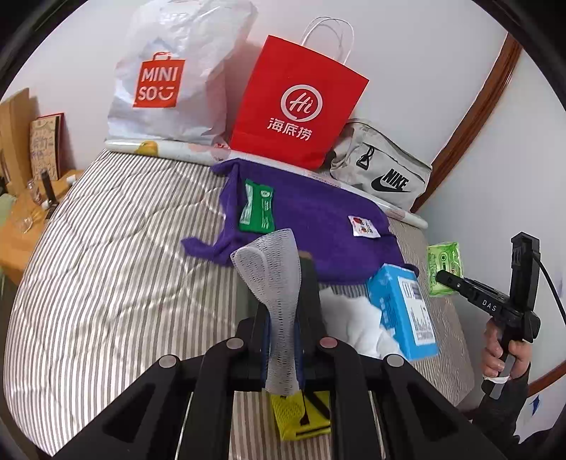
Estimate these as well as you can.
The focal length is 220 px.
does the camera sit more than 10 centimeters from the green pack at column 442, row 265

Yes.

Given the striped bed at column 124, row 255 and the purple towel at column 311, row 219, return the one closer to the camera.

The striped bed.

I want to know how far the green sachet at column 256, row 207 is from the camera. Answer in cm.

34.0 centimeters.

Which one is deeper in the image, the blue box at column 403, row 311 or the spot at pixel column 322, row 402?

The blue box at column 403, row 311.

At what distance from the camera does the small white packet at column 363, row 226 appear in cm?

43.2 centimeters.

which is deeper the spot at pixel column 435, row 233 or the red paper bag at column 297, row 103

The spot at pixel column 435, row 233.

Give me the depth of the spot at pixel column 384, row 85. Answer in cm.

42.5 centimeters.

